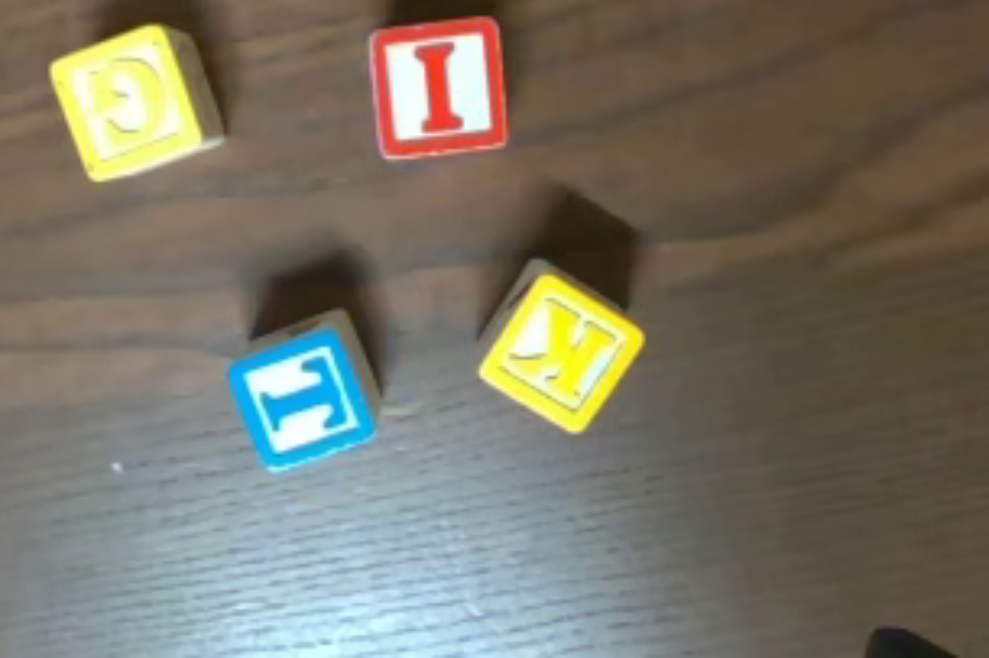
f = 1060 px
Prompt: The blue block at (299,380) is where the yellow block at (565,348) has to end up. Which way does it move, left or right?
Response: left

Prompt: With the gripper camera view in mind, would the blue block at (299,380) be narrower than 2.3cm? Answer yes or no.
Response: No.

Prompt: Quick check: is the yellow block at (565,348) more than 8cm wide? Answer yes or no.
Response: No.

